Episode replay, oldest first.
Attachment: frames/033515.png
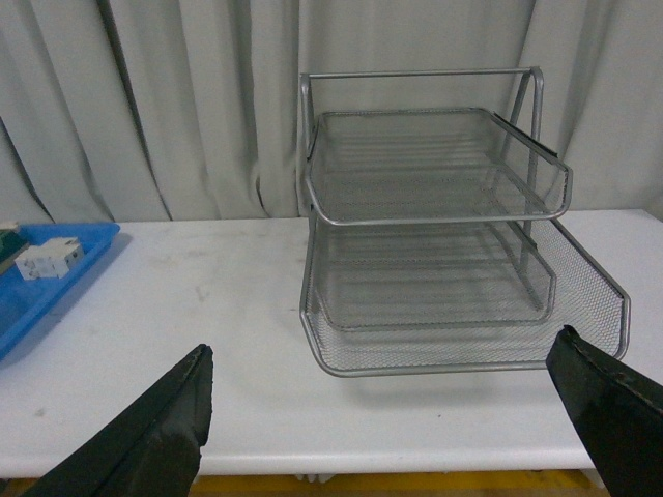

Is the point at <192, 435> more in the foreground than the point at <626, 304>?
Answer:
yes
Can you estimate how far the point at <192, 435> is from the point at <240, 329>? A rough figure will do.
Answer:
The actual distance between the point at <240, 329> and the point at <192, 435> is close to 428 millimetres.
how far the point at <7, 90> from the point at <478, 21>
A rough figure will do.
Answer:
As the crow flies, the point at <7, 90> to the point at <478, 21> is 691 millimetres.
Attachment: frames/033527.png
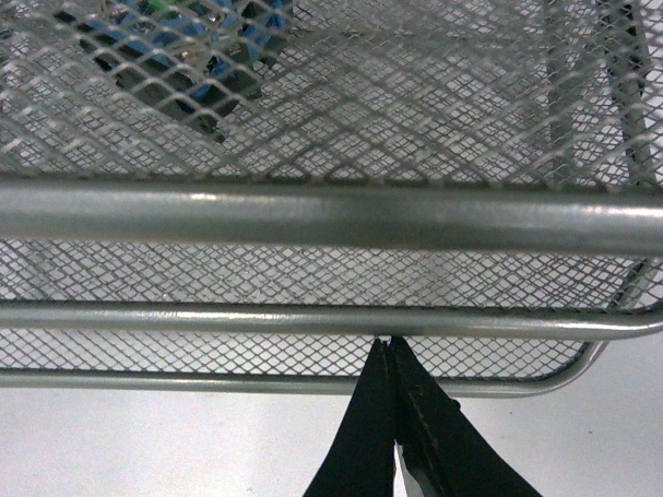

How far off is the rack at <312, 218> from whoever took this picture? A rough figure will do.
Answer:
The camera sees the rack at <312, 218> at a depth of 76 millimetres.
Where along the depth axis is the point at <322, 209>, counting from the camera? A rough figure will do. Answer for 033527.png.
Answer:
The point at <322, 209> has a depth from the camera of 76 millimetres.
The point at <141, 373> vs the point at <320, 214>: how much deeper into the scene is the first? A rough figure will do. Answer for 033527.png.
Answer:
Taking the point at <320, 214> as the reference, the point at <141, 373> is farther away by 70 millimetres.
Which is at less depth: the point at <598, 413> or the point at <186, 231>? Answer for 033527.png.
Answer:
Of the point at <598, 413> and the point at <186, 231>, the lower depth value goes to the point at <186, 231>.
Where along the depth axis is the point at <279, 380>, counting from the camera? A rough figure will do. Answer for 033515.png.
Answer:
The z-distance from the camera to the point at <279, 380> is 430 millimetres.
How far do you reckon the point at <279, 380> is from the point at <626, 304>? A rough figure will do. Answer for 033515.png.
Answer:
The point at <279, 380> and the point at <626, 304> are 313 millimetres apart.
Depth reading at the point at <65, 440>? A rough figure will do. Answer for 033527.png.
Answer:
The point at <65, 440> has a depth from the camera of 181 millimetres.
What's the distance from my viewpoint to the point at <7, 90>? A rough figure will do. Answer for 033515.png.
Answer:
The point at <7, 90> appears at a camera distance of 610 millimetres.
